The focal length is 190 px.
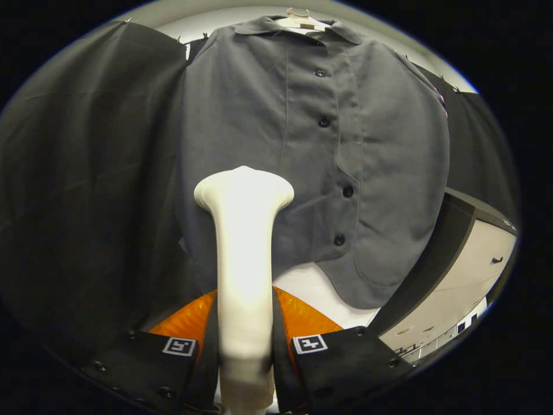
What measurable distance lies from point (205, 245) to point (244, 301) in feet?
0.504

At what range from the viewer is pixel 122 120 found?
0.447 metres

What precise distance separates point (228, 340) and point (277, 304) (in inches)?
1.71

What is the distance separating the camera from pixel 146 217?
665mm

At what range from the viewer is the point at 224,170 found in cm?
22.6

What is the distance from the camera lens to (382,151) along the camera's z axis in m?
0.212

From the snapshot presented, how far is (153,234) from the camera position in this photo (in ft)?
2.377

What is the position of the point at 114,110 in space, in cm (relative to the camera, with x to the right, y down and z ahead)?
(-55.0, -42.0, 39.0)

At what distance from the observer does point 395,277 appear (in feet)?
0.733

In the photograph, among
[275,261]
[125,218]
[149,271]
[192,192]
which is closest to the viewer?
[192,192]

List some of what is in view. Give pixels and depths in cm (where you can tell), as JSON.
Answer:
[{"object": "hanger", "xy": [300, 21]}, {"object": "shirt", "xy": [310, 150], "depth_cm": 22.2}, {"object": "steamer", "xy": [244, 253], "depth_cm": 12.4}]

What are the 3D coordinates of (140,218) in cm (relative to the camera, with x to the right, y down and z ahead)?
(-55.4, 4.6, 63.1)

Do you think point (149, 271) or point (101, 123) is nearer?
point (101, 123)

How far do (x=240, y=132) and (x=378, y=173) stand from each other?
18.6cm

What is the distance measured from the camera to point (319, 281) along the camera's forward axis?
0.247 meters

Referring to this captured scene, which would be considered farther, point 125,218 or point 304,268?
point 125,218

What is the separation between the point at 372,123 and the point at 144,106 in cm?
82.9

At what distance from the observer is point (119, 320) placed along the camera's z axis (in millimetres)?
454
